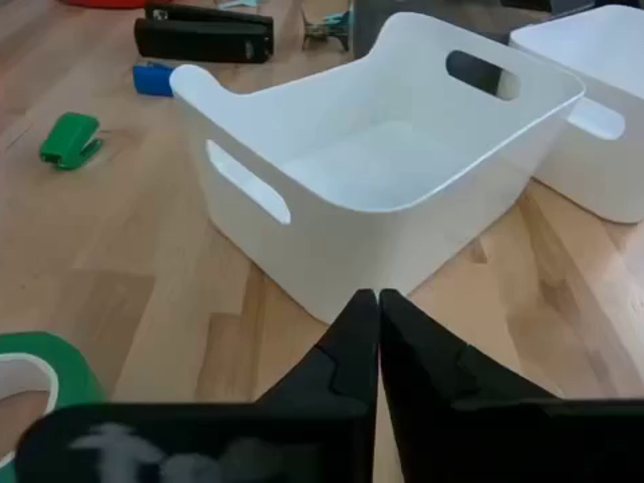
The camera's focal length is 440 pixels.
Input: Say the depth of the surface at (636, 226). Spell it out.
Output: twenty-eight centimetres
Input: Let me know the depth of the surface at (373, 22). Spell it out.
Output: thirty-five centimetres
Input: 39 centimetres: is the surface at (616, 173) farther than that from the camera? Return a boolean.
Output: false
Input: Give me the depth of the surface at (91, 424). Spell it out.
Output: three centimetres
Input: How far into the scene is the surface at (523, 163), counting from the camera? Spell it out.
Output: twenty-three centimetres
